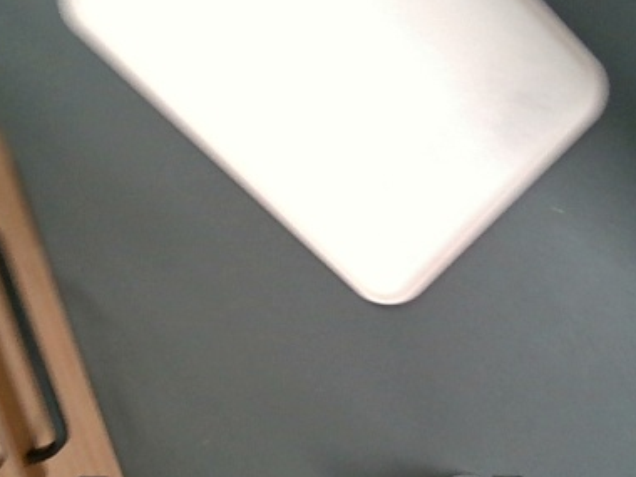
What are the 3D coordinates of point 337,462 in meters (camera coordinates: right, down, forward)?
(0.018, 0.205, 0.580)

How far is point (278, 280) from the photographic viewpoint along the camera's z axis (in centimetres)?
56.1

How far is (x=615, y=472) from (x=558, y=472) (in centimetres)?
5.3

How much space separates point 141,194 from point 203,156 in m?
0.063

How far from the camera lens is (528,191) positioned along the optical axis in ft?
1.791

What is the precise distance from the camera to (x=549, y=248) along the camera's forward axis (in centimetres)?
55.1

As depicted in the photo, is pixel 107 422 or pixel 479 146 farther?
pixel 107 422

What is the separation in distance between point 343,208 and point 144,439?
0.909 feet

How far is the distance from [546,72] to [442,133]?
0.321 ft

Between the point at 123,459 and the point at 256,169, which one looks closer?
the point at 256,169

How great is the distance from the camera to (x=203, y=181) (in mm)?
551

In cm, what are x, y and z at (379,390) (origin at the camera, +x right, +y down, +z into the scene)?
(5.5, 13.7, 57.1)

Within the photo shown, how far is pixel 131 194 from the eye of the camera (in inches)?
21.81

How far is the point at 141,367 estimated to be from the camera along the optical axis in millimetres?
574

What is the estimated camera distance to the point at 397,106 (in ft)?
1.772

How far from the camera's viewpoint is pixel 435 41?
0.532m

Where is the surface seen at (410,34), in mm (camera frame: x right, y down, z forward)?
(76, -166, 532)

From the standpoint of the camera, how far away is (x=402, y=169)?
546 mm

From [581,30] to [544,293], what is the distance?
221mm

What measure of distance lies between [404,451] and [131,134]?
36.7cm

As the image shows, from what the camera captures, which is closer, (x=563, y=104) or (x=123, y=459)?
(x=563, y=104)
